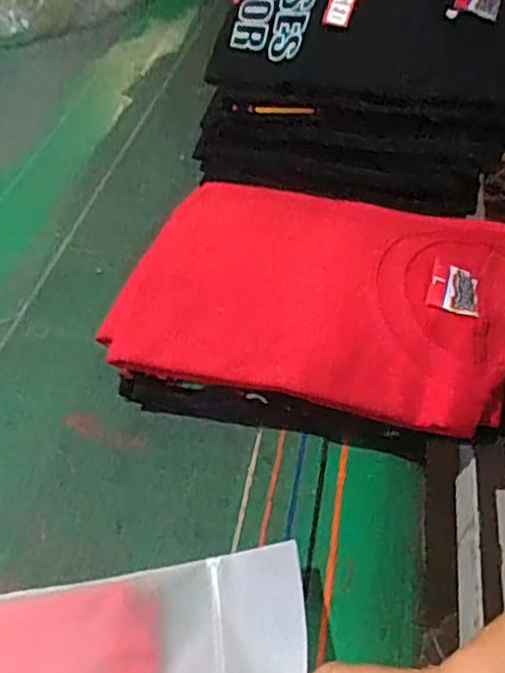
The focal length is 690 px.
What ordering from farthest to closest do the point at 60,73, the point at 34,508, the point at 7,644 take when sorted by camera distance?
the point at 60,73
the point at 34,508
the point at 7,644

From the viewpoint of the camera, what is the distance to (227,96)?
66.4cm

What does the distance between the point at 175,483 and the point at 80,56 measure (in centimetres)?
69.3

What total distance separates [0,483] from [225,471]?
15.0 centimetres

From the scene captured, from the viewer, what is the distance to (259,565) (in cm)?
39.7

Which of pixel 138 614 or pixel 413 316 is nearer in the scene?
pixel 138 614

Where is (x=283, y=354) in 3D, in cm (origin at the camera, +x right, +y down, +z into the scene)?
(2.1, 1.3, 46.7)

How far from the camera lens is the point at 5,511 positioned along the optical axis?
0.46m

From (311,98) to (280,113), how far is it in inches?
1.27

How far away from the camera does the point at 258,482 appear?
474 millimetres

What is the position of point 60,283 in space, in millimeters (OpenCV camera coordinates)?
(-163, -45, 616)

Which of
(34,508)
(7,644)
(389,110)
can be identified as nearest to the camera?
(7,644)

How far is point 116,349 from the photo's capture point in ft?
1.61

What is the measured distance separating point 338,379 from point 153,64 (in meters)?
0.60

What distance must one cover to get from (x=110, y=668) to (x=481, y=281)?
1.183ft

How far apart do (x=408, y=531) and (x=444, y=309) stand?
15.6 cm

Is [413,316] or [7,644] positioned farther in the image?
[413,316]

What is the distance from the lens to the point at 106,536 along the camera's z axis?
0.44 meters

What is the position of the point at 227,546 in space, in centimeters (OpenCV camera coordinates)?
(-1.6, 13.5, 43.6)

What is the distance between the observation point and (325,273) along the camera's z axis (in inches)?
20.44

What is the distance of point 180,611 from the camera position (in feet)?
1.26

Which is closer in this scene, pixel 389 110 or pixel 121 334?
pixel 121 334

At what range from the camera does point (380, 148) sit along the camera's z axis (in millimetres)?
646
